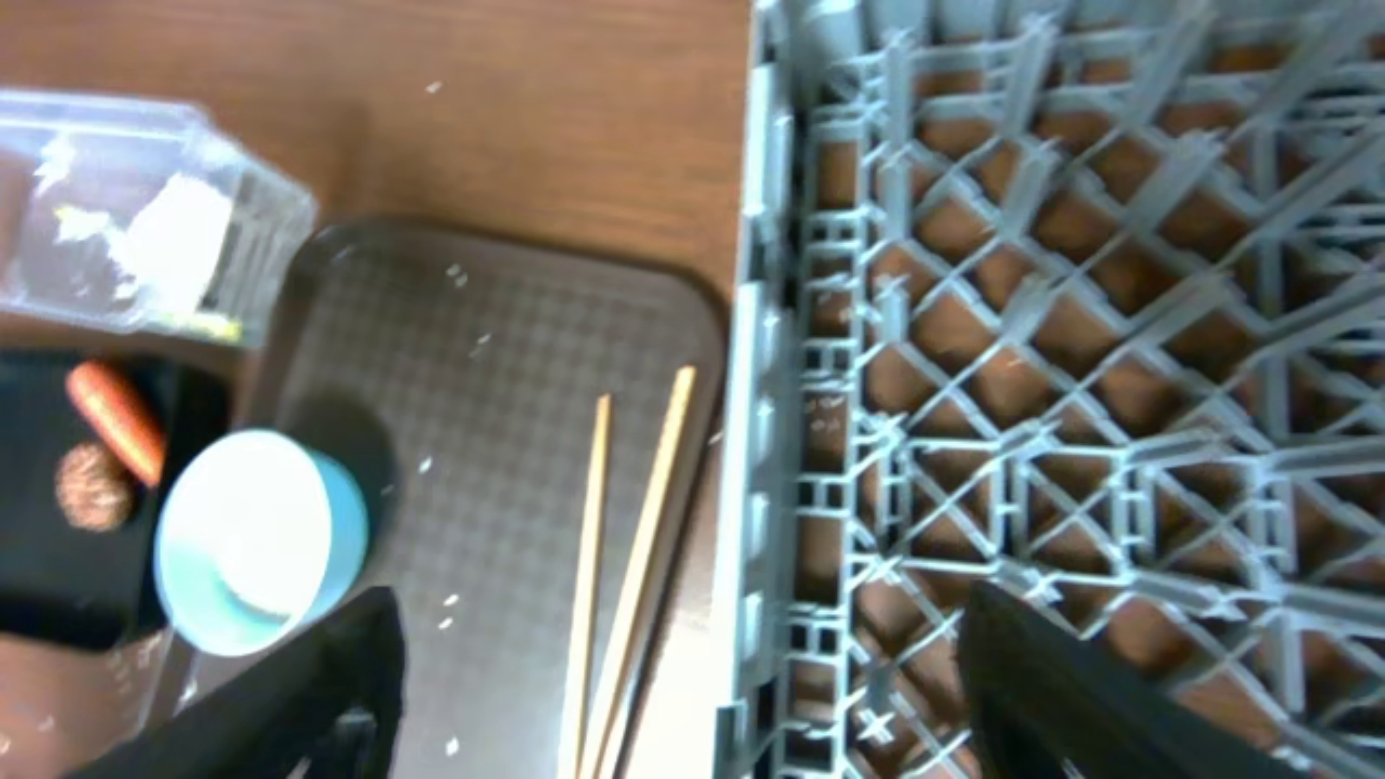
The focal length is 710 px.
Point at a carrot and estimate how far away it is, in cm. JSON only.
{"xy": [113, 410], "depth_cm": 46.4}
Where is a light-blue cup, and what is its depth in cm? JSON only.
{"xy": [262, 537], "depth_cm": 42.4}
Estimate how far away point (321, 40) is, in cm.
50.6
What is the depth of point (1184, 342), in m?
0.309
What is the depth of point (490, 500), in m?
0.400
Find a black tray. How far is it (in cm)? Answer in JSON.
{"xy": [78, 602], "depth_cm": 47.5}
